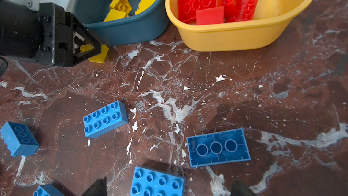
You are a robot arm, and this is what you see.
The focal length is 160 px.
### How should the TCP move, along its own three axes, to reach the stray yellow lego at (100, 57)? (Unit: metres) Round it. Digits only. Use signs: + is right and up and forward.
(-0.12, +0.02, +0.23)

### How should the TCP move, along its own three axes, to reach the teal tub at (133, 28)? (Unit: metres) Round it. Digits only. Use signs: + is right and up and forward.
(-0.05, +0.07, +0.19)

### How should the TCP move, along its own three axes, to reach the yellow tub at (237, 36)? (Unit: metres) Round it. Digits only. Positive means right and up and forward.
(+0.09, +0.07, +0.13)

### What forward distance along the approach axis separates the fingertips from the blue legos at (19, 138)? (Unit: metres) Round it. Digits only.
0.15

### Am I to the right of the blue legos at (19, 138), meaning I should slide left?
Yes

